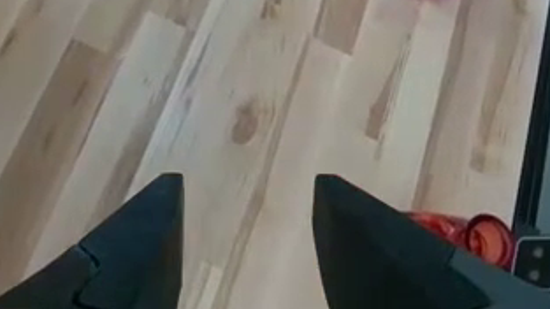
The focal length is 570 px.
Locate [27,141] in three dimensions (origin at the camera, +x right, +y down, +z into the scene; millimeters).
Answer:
(-179, -9, 394)

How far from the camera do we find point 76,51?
41.9cm

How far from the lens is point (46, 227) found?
0.389 meters

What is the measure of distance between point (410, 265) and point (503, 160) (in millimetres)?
499

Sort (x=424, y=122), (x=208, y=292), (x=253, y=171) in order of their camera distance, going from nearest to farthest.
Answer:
(x=208, y=292)
(x=253, y=171)
(x=424, y=122)

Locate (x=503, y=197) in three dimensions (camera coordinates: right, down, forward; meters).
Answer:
(0.196, 0.036, 0.529)

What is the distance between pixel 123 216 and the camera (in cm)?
8.4

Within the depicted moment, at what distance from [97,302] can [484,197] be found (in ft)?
1.646

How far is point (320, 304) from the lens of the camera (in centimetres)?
45.0

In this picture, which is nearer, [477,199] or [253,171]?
[253,171]

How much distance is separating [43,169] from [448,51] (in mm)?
373

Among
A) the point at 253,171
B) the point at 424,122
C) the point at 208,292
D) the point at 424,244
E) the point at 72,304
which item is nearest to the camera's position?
the point at 72,304

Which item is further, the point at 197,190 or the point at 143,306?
the point at 197,190

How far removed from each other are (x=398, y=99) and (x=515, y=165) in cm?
12.5

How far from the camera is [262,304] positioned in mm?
434

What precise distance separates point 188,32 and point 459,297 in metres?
0.415

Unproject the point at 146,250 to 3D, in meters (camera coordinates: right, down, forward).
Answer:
(-0.017, 0.012, 0.073)

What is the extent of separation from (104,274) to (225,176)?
1.236 feet

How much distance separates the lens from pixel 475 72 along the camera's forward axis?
1.797 ft

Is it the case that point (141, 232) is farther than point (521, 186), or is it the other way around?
point (521, 186)

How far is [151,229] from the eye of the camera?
80mm

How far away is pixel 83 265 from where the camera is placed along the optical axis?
2.67 inches

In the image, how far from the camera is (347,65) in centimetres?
50.0
